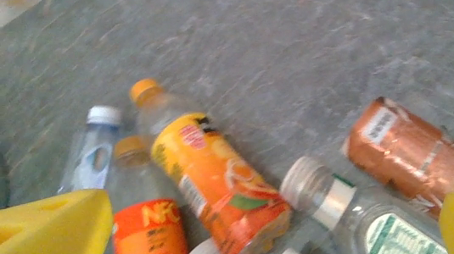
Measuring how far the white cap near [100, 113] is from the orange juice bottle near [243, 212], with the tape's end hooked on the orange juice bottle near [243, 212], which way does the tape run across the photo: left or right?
left
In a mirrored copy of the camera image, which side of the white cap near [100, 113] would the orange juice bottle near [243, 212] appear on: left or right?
left
